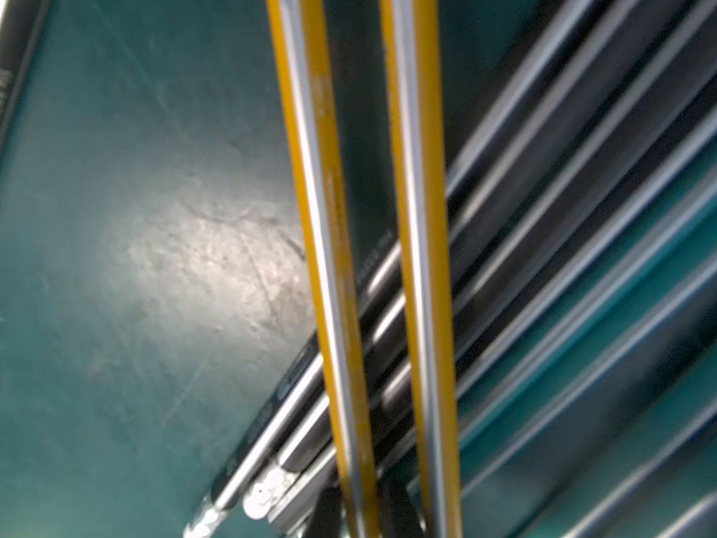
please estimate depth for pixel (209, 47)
7.1 centimeters
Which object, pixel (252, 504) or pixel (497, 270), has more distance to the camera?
pixel (252, 504)
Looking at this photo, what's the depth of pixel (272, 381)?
9.4 centimeters
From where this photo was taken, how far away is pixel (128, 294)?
9.2 centimeters
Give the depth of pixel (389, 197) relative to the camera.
7.7 centimeters
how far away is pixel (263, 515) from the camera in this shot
10.3 centimeters
